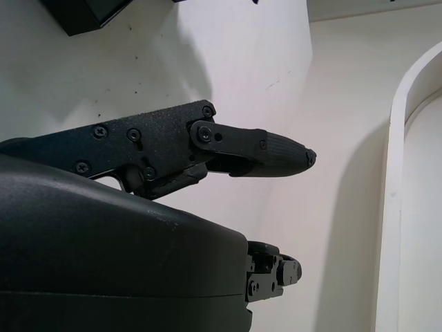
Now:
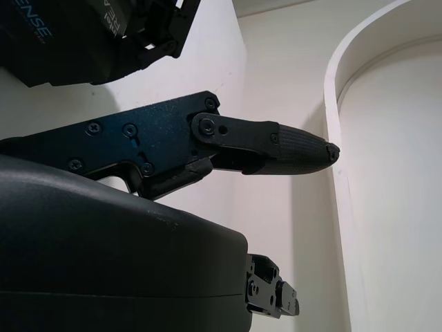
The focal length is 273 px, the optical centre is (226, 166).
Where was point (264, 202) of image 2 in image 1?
[304, 213]
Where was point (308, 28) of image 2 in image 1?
[387, 37]
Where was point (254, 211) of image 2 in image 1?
[292, 220]
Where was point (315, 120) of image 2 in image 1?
[379, 136]
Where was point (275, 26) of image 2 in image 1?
[351, 33]
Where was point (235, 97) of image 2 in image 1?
[290, 98]
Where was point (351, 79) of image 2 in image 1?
[428, 98]
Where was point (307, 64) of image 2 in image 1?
[379, 76]
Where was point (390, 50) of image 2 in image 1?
out of view
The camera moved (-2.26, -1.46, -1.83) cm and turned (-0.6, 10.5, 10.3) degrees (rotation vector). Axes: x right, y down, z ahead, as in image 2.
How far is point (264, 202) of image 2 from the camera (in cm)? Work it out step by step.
Match in image 1: (304, 213)
Lens distortion: small
Corrected for the turn = (304, 213) rotated by (0.6, -10.5, -10.3) degrees = (259, 199)
Parallax in x = 259 - 264 = -5 px, too small to triangulate
Depth: about 112.0 cm
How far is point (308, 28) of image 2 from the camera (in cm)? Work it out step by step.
Match in image 1: (387, 37)
Lens distortion: small
Corrected for the turn = (387, 37) rotated by (0.6, -10.5, -10.3) degrees = (303, 23)
Parallax in x = 303 - 308 = -5 px, too small to triangulate
Depth: about 138.1 cm
